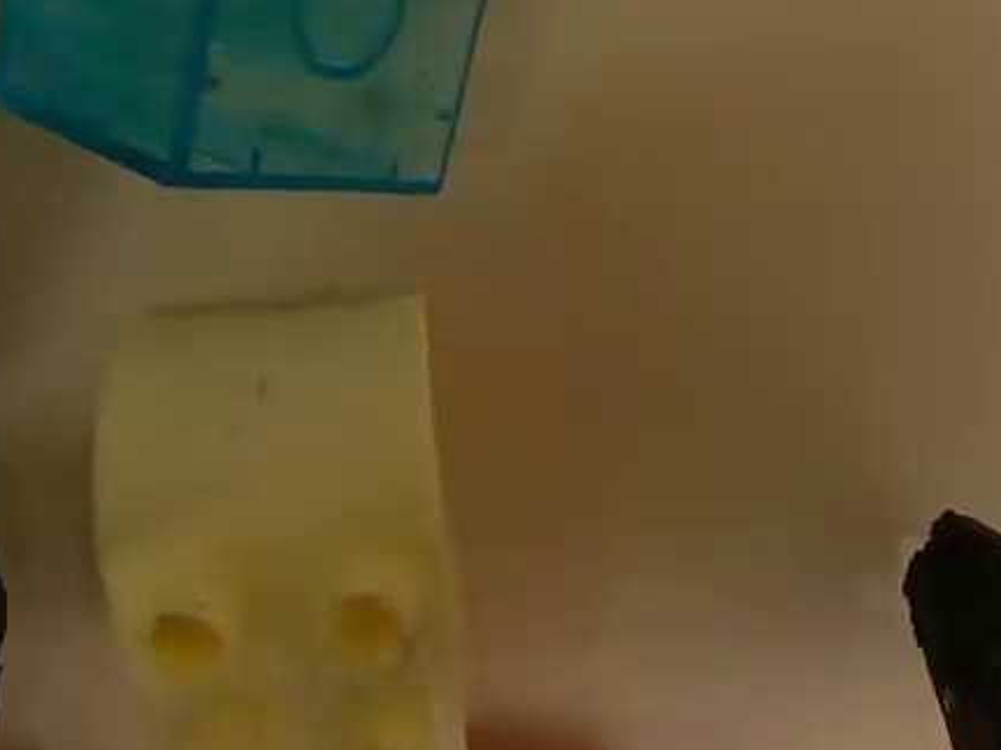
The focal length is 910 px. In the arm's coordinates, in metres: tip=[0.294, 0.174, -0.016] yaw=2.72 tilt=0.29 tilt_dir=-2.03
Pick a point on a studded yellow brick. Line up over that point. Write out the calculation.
Studded yellow brick: at (272, 460)
Going straight down, the gripper lands at: (440, 577)
Offset right in the picture ≈ -0.017 m
Offset up in the picture ≈ 0.013 m
Picture right, in the arm's axes = (cos(yaw), sin(yaw)) = (cos(2.72), sin(2.72)) = (-0.912, 0.409)
Picture up, in the arm's axes = (-sin(yaw), cos(yaw)) = (-0.409, -0.912)
Move = offset right · picture right + offset up · picture up = -0.017 · (-0.912, 0.409) + 0.013 · (-0.409, -0.912) = (0.010, -0.019) m
New position = tip + move = (0.294, 0.174) + (0.010, -0.019) = (0.304, 0.155) m
Distance to move = √(0.010² + (-0.019)²) = 0.021 m
Lined up before the move (within 0.02 m)? 0.021 ≥ 0.02, so no
